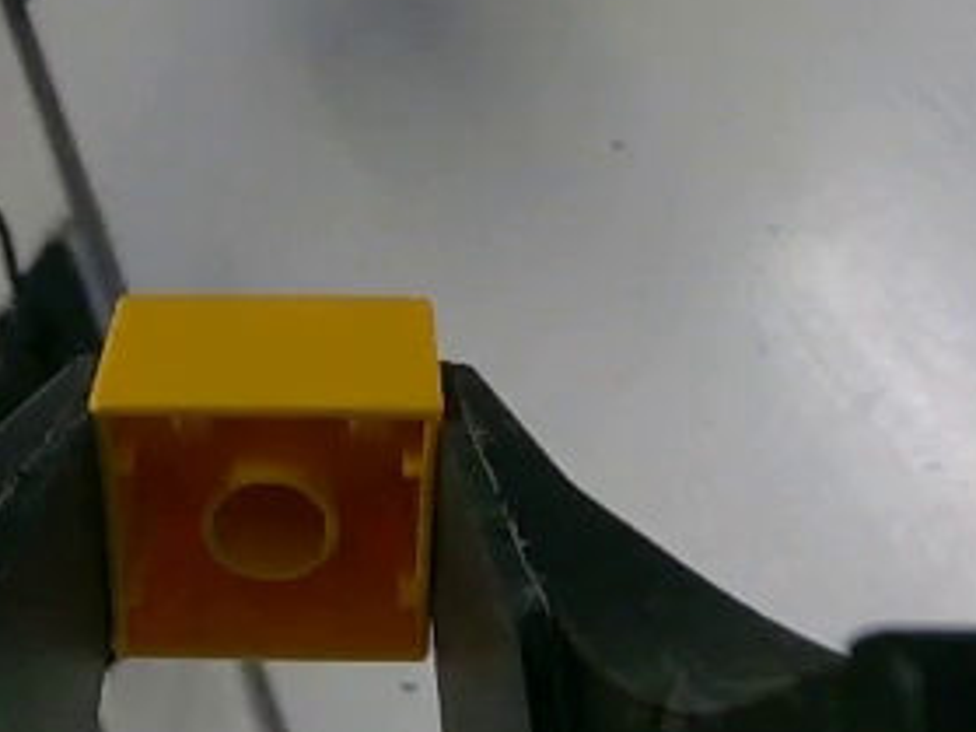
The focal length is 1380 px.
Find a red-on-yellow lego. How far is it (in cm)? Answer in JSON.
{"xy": [264, 425], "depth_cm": 12.5}
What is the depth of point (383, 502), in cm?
12.9
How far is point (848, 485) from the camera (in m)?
0.36
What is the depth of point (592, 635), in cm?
7.5
